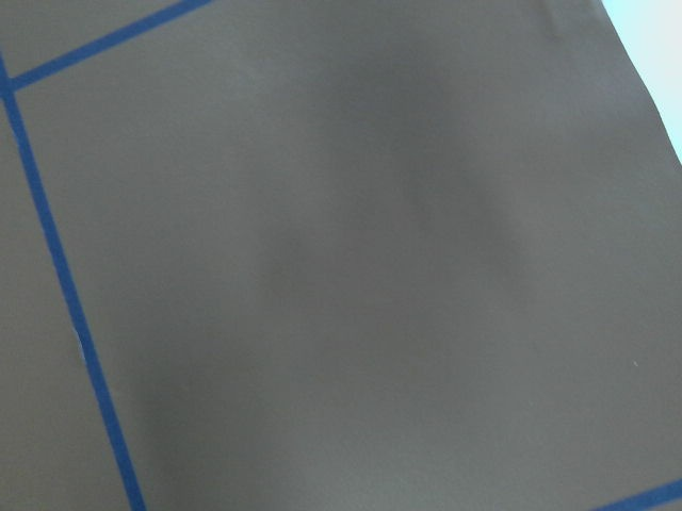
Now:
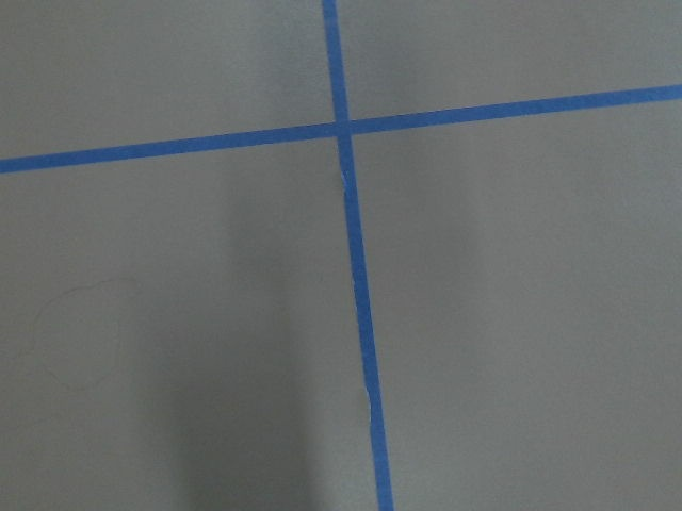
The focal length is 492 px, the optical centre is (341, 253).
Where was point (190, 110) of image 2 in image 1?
out of view
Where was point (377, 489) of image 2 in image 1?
[110, 418]
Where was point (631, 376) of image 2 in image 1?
[321, 244]
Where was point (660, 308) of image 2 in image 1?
[334, 170]
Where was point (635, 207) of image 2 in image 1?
[288, 79]
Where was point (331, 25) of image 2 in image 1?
out of view
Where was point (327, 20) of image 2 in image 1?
out of view
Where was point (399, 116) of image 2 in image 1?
[52, 62]
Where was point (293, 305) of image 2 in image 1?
out of view
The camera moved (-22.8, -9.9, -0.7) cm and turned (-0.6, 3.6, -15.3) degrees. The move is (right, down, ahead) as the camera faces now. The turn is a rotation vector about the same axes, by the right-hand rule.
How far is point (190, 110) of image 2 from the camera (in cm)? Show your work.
In image 1: out of view, so can't triangulate
Estimated depth ≈ 35.2 cm
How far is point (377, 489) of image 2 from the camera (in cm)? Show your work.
In image 1: (110, 418)
Lens distortion: small
With the camera's turn undone = (110, 418) rotated by (0.6, -3.6, 15.3) degrees = (36, 345)
Parallax in x = 36 − 377 = -341 px
Pixels from centre = 36 − 341 = -305 px
Depth = (focal length × move right − pixels from centre × move ahead) / parallax = (492 × (-22.8) − (-305) × (-0.7)) / (-341) = (-11217.6 − 213.5) / (-341) = -11431.1 / (-341) = 33.5 cm
